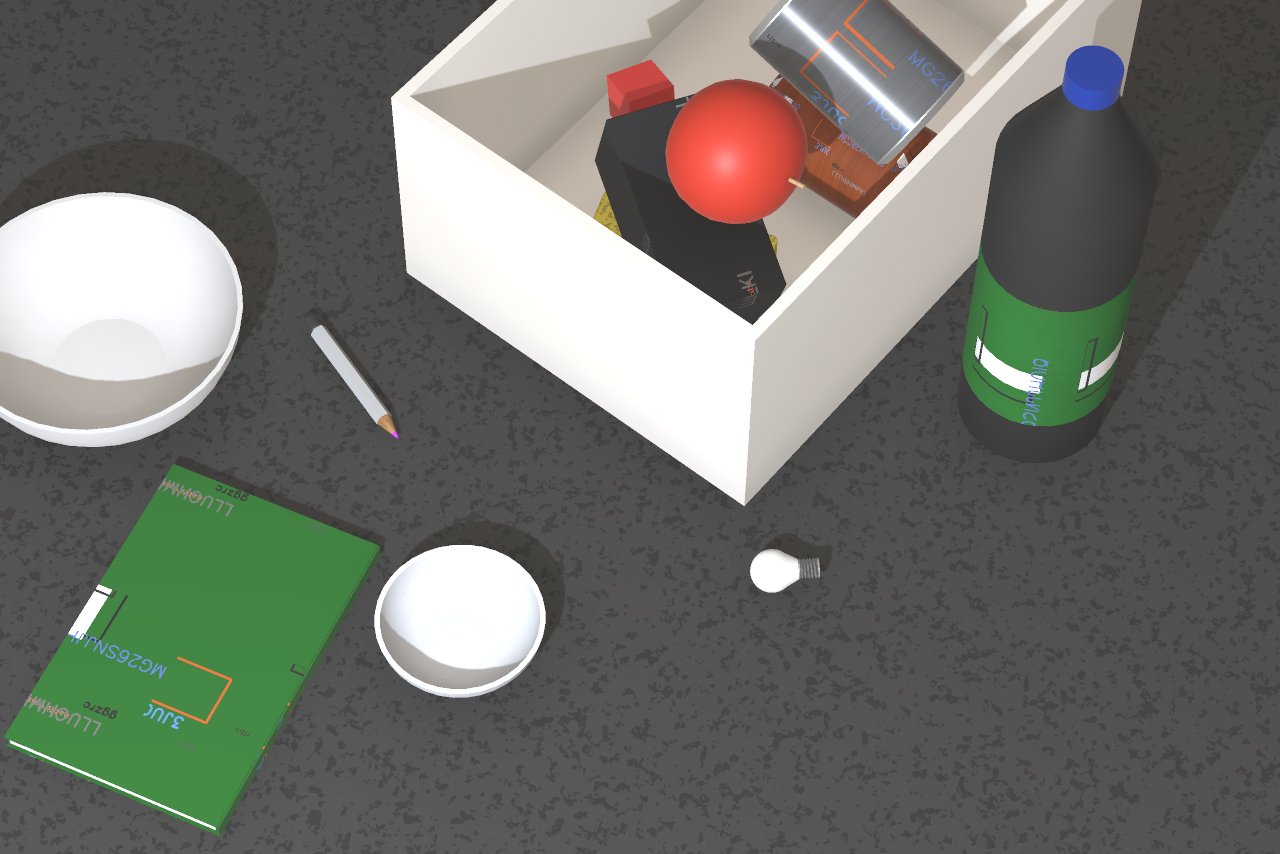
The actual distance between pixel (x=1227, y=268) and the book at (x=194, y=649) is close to 2.2 feet.
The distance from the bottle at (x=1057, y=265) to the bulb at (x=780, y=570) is 0.8 feet.
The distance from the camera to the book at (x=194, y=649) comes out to 6.1 feet.
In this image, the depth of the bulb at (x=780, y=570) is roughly 6.2 feet.
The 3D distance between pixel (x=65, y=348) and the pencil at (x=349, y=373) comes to 0.6 feet.
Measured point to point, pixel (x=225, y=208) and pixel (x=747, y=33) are 1.1 feet apart.
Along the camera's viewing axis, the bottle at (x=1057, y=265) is 5.8 feet out.
